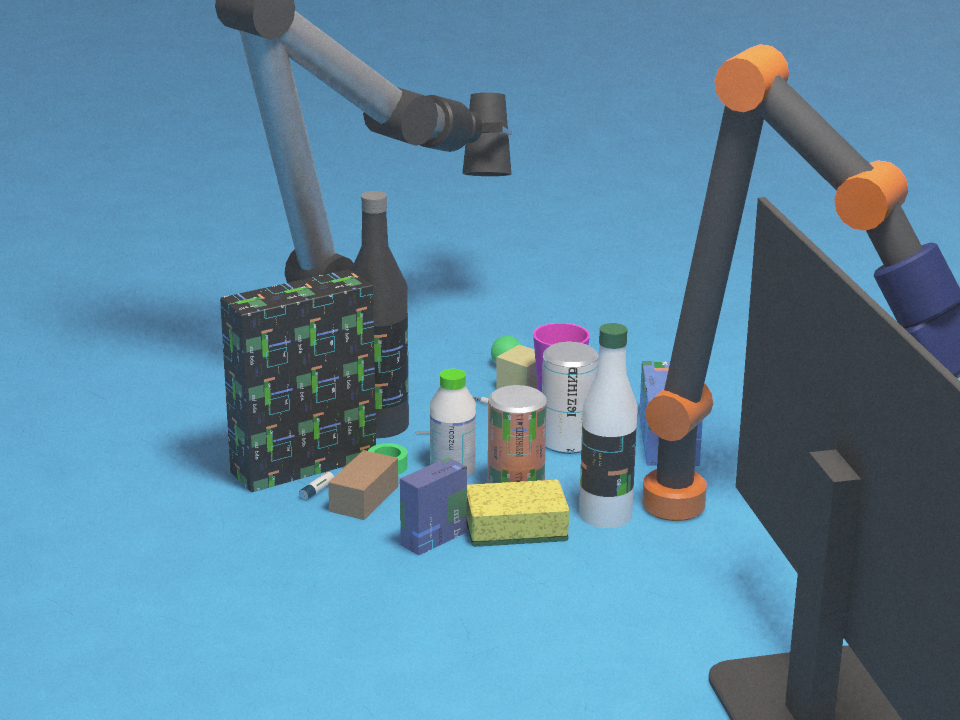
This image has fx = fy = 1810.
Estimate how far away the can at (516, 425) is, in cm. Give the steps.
Physical span ~ 10.9 cm
Edges: (516, 481), (517, 385)
Span in the image = sqrt((517 - 516)**2 + (481 - 385)**2) = 96 px
Distance from the camera = focal length * physical span / span in the image = 1810 * 10.9 / 96 = 205.5 cm
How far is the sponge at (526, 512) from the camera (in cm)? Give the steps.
Physical span ~ 11.1 cm
Edges: (467, 515), (568, 510)
Span in the image = sqrt((568 - 467)**2 + (515 - 510)**2) = 101 px
Distance from the camera = focal length * physical span / span in the image = 1810 * 11.1 / 101 = 198.9 cm
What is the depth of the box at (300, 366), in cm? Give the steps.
Physical span ~ 23.2 cm
Edges: (295, 281), (307, 476)
Span in the image = sqrt((307 - 295)**2 + (476 - 281)**2) = 195 px
Distance from the camera = focal length * physical span / span in the image = 1810 * 23.2 / 195 = 215.3 cm
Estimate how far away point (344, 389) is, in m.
2.103
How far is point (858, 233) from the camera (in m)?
2.847
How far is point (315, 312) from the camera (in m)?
2.041
